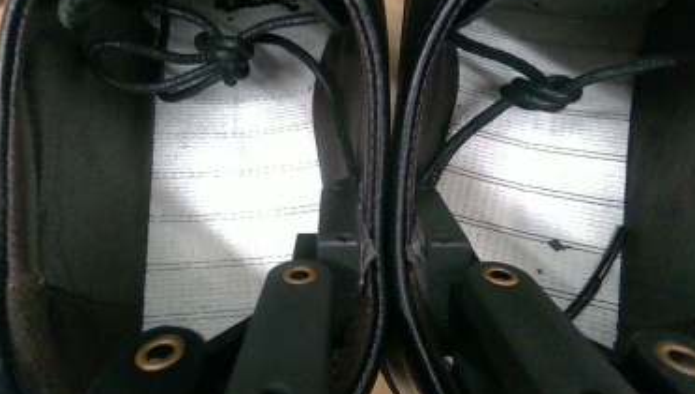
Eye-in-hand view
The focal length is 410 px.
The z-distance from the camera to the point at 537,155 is one hundred sixty-nine millimetres.
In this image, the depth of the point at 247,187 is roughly one hundred sixty millimetres.
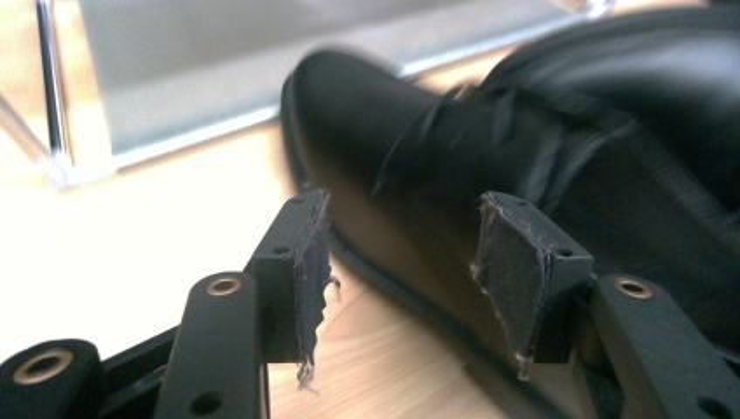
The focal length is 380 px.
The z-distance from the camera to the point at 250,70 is three hundred four millimetres.
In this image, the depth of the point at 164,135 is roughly two hundred sixty-one millimetres.
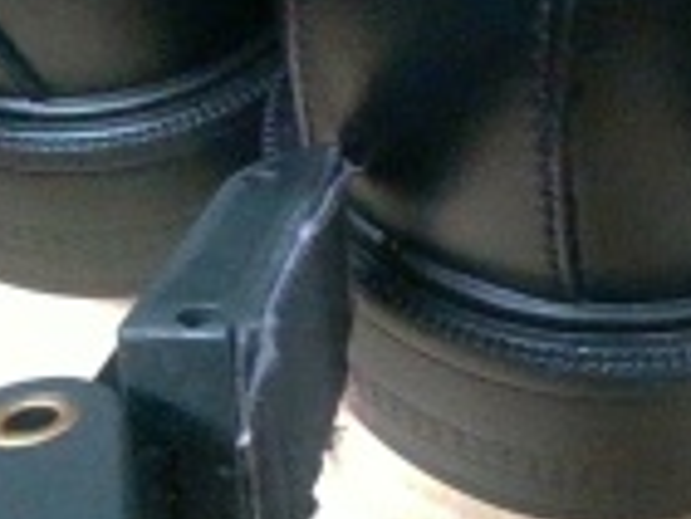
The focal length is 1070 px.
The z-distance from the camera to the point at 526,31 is seventy-six millimetres.
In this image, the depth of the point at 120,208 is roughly one hundred sixty millimetres.
